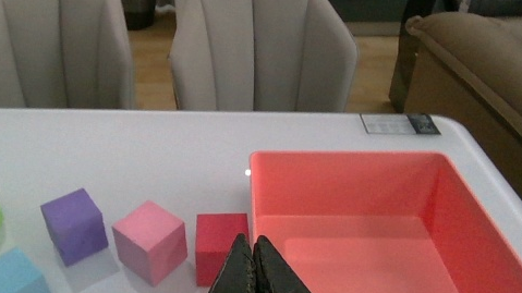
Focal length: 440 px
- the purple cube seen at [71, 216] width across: 2.6 inches
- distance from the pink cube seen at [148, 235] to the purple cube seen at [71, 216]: 4.1 inches
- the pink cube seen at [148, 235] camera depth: 19.4 inches
